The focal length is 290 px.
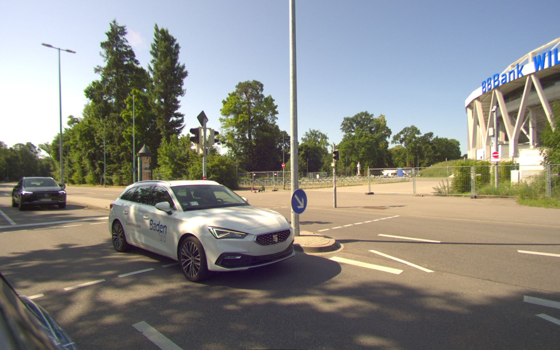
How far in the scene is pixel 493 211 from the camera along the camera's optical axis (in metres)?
12.9

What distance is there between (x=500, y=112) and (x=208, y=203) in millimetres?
95417

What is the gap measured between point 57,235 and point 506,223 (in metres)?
13.7

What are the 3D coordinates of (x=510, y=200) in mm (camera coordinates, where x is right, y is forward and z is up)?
(13390, 16559, -1441)

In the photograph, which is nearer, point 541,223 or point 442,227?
point 442,227

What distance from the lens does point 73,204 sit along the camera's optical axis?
1775cm

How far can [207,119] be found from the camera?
10306 mm

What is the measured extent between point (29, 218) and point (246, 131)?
56.1 metres

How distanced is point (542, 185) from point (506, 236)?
14001 mm

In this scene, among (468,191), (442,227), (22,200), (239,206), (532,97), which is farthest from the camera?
(532,97)

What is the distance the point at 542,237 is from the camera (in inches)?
291

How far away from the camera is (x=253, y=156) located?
63.8m

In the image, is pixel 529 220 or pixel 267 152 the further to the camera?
pixel 267 152

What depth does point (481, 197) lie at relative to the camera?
18661 mm

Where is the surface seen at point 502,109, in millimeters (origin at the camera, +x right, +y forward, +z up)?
(52532, 67487, 14494)

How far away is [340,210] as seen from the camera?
15.1 metres

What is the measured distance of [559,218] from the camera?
1069cm

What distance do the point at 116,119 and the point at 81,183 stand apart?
31085mm

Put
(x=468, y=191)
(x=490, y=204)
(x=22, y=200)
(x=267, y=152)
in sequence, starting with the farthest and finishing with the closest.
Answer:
(x=267, y=152), (x=468, y=191), (x=490, y=204), (x=22, y=200)

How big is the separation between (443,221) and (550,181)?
35.4 ft

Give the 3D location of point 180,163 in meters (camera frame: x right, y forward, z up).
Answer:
(-11.59, 35.46, 1.20)

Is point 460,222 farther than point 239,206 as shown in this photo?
Yes

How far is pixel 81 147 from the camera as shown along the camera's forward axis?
58238mm
